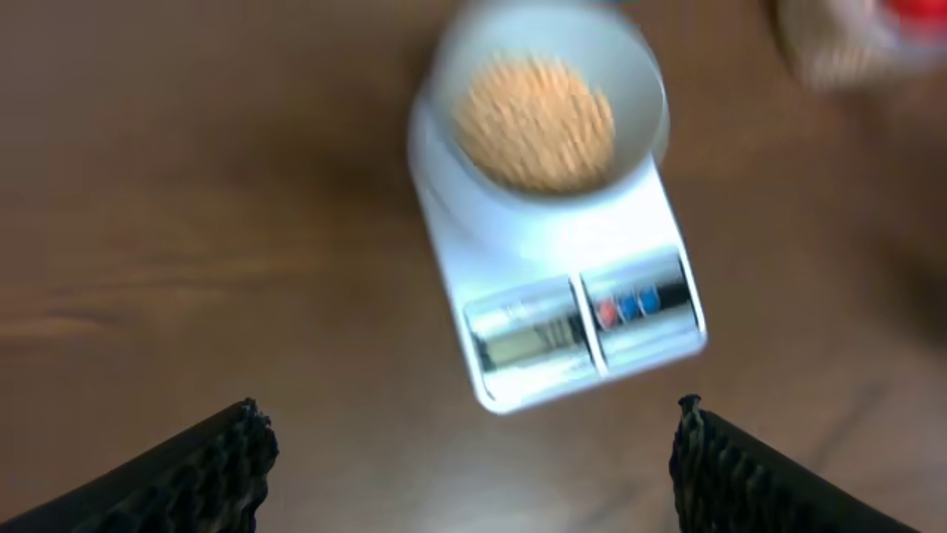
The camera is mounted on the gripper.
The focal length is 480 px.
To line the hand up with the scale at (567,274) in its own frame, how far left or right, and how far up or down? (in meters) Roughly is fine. 0.05 meters to the right, 0.06 meters down
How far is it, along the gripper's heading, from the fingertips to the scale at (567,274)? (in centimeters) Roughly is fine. Roughly 19 centimeters
